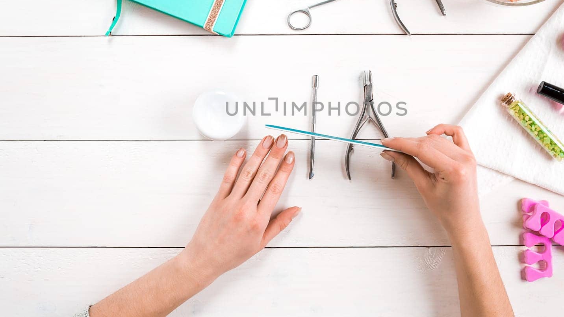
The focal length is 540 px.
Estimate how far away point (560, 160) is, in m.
0.60
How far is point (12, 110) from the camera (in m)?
0.63
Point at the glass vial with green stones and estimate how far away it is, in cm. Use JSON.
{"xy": [535, 127], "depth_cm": 59.7}
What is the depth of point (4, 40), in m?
0.63
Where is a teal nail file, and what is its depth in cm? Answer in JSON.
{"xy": [330, 138], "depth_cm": 55.4}
